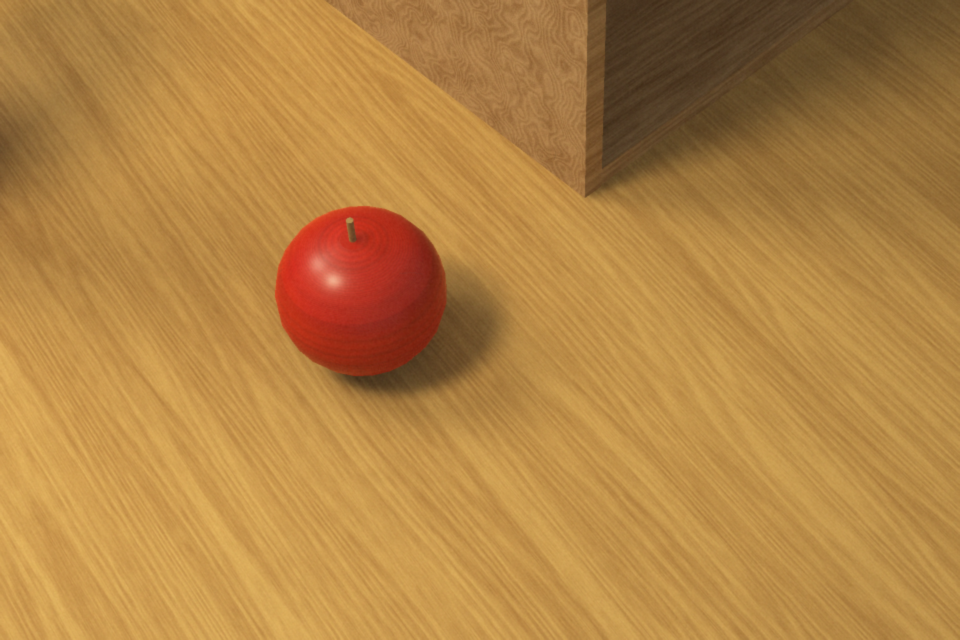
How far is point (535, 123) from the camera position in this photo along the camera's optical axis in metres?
0.621

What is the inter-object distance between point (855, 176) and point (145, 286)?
28.2 cm

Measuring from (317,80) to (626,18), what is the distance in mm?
134

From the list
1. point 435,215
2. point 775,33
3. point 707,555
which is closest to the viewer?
point 707,555

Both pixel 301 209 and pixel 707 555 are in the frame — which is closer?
pixel 707 555

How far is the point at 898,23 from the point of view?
0.678m

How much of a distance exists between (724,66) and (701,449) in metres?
0.183

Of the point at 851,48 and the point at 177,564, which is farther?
the point at 851,48

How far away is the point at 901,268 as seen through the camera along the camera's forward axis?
59.6 cm

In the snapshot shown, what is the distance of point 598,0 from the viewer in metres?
0.548

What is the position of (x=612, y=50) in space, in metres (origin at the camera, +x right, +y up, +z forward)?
(0.056, 0.113, 0.662)

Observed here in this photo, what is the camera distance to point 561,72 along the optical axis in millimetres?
584

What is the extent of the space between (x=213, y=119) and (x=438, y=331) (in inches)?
5.88

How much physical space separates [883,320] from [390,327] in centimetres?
18.4

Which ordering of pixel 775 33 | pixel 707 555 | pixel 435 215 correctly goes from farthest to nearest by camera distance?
pixel 775 33 → pixel 435 215 → pixel 707 555

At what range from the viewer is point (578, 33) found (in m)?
0.560

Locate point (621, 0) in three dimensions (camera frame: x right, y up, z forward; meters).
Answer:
(0.061, 0.138, 0.681)

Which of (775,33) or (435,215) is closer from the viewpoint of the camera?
(435,215)

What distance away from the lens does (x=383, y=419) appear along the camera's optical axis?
1.852ft

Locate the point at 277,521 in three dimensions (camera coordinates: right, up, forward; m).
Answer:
(-0.069, -0.069, 0.541)

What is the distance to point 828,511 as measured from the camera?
0.534 meters

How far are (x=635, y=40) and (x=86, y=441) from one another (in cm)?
28.1

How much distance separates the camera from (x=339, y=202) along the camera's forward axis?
0.629m
